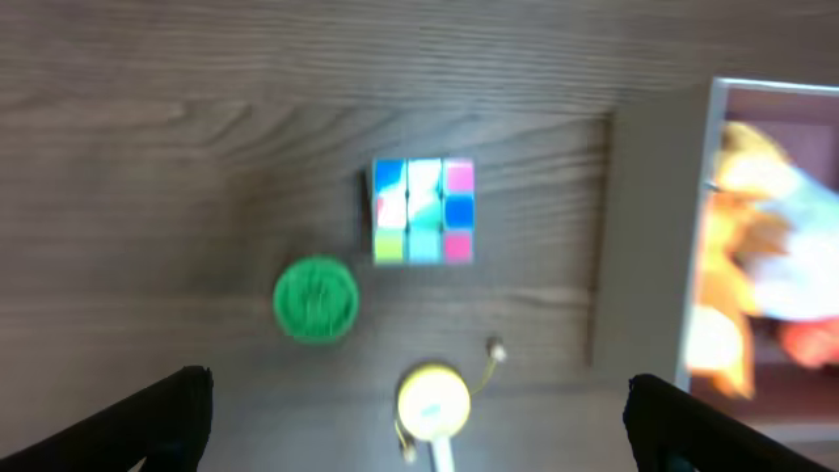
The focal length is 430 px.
Q1. In this picture, how far from the camera is the green round toy? Use cm.
A1. 26.2 cm

Q2. Quick one: is the green round toy under 3.2 cm wide?
A2. No

Q3. What's the camera depth reading for the colour cube? Use cm.
A3. 22.9 cm

Q4. Quick check: width of the colour cube? Use cm.
A4. 5.5 cm

